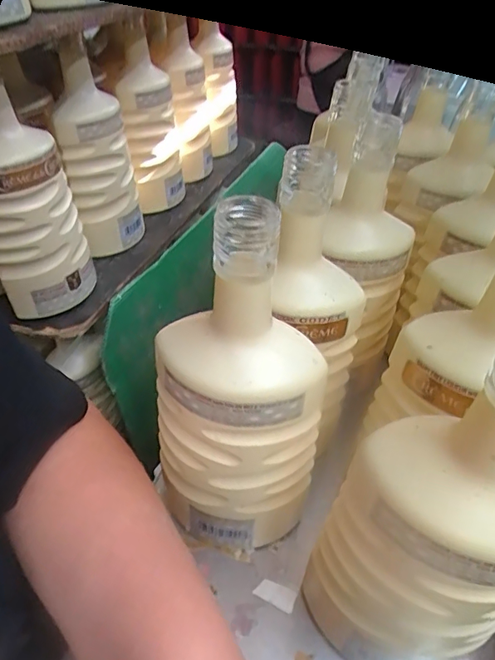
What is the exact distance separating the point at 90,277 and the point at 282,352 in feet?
1.150

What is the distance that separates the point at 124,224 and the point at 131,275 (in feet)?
0.207

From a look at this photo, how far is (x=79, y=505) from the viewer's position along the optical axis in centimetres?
25.1

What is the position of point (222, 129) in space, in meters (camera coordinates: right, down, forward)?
(-0.037, -0.305, 0.721)

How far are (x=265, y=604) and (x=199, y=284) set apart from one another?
1.455 ft

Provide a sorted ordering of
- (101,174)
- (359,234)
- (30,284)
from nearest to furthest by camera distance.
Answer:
(359,234) → (30,284) → (101,174)

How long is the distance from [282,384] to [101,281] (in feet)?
1.193

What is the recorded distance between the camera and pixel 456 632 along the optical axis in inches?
9.21

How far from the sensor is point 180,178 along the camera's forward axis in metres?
0.662

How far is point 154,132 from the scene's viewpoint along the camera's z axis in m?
0.578

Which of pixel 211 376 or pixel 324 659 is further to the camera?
pixel 324 659

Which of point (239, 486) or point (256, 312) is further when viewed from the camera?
point (239, 486)

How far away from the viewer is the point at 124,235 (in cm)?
58.3

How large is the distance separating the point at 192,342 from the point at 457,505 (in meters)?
0.145

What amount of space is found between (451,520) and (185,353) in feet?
0.478

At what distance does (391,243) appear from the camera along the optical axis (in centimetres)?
33.8

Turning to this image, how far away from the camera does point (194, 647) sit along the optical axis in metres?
0.187

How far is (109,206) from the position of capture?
21.26 inches

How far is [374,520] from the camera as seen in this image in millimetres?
218

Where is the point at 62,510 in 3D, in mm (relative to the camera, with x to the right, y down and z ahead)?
(-98, 96, 250)

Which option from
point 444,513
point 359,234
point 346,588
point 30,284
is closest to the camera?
point 444,513

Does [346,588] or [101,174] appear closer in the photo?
[346,588]

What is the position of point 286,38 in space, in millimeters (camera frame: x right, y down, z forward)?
(115, -848, 1380)
